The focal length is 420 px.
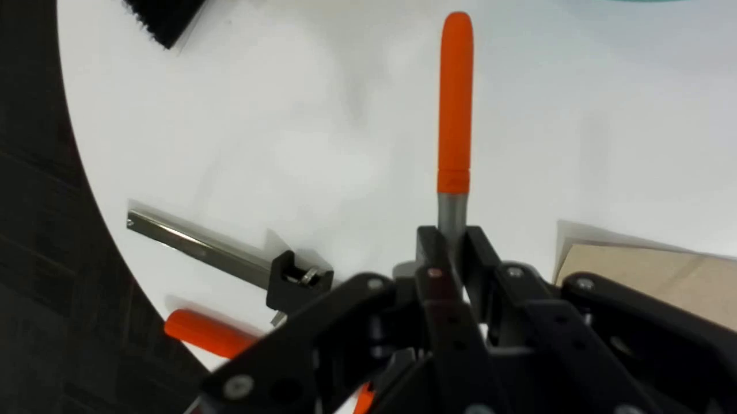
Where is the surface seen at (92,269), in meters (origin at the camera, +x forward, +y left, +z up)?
(1.402, 0.926, -0.203)

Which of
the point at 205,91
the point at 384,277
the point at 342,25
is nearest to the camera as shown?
the point at 384,277

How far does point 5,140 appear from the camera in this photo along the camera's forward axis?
1317mm

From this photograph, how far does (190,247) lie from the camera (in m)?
0.320

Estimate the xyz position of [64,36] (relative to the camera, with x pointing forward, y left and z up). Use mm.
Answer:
(301, 219, 123)

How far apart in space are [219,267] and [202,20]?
0.563ft

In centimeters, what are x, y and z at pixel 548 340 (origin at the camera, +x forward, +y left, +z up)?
(9.1, -3.8, -2.8)

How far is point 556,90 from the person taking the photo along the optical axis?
0.231m

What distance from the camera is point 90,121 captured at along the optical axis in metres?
0.318

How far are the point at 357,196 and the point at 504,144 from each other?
3.86 inches

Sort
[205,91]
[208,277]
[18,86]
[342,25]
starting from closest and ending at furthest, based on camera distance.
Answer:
[342,25]
[205,91]
[208,277]
[18,86]

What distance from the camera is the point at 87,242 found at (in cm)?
136.8

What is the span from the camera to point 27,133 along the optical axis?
1.286m

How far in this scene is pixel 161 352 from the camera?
1.450 meters

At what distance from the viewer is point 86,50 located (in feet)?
0.983

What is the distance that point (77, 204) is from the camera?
1.327m

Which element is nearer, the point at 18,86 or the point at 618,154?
the point at 618,154

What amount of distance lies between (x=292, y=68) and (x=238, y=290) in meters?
0.176

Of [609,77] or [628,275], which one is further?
[628,275]

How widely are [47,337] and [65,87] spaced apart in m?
1.693

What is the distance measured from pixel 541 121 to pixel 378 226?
11.9 centimetres

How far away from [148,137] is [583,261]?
306 millimetres

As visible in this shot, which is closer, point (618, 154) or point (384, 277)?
point (384, 277)
